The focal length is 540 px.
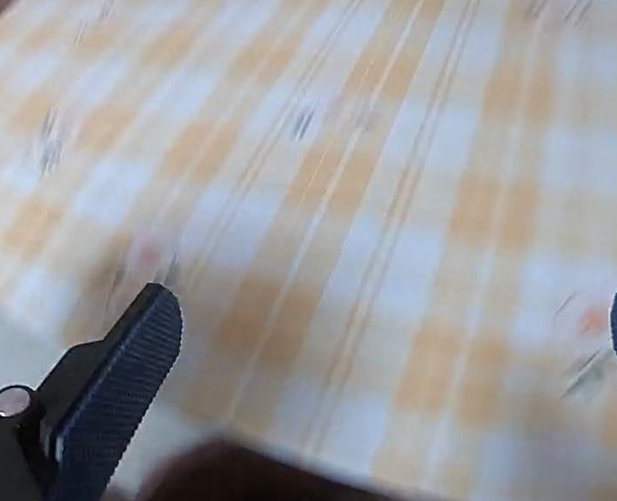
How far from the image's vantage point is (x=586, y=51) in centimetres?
36.4

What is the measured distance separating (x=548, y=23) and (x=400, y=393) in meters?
0.326

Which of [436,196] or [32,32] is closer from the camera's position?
[436,196]

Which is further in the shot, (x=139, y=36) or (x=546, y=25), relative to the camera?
(x=139, y=36)

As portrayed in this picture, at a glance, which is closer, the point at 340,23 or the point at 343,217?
the point at 343,217

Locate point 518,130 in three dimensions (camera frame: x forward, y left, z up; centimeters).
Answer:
(33.6, -14.0, 7.8)

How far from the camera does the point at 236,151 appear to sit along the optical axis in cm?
37.9

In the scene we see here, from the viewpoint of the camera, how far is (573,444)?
230 mm

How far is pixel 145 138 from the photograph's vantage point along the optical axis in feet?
1.339

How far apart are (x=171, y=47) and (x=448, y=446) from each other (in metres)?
0.408

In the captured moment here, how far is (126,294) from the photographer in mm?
333

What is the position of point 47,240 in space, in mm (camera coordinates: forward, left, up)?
(372, 195, -1)

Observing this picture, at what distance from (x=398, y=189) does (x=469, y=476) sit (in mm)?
179

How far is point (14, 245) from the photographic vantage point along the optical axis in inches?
14.83

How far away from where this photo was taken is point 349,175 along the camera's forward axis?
1.138ft

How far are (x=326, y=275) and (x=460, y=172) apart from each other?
0.354 feet

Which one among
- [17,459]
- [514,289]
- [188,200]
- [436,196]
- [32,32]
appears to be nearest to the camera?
[17,459]

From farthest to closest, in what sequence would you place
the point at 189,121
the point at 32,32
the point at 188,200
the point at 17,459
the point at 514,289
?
the point at 32,32
the point at 189,121
the point at 188,200
the point at 514,289
the point at 17,459

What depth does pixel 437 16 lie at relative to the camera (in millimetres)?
420

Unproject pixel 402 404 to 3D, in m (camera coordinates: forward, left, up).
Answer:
(0.263, -0.044, -0.079)

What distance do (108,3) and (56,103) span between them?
0.171m

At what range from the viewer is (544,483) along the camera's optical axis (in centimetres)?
22.5

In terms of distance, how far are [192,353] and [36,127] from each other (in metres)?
0.287
